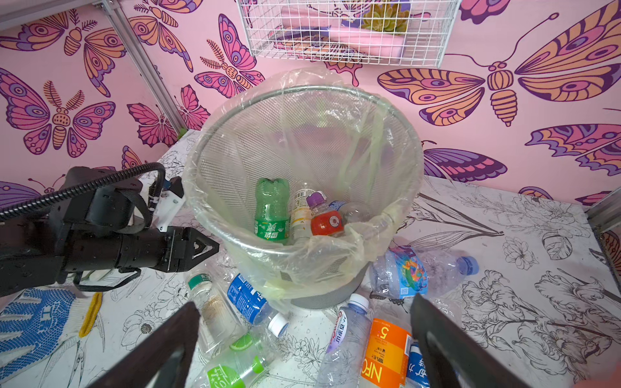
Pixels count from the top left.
Is the small succulent seen at x=385, y=18 left or right of the gripper, and by how much (centimeters)? Number only. Count right as positive.
=> 10.1
Is the green bottle seen at x=270, y=190 left or right of the gripper, and by how much (centimeters)? Number only. Positive means right.
=> -6.1
How far forward is the green bottle seen at x=270, y=190, measured from the fingertips along where the gripper points (centimeters)? Number only.
=> 26.9
For alignment with the small succulent seen at x=385, y=18, how much vertical motion in the tool frame does the gripper need (centimeters)? Number only. Positive means up.
=> 14.8
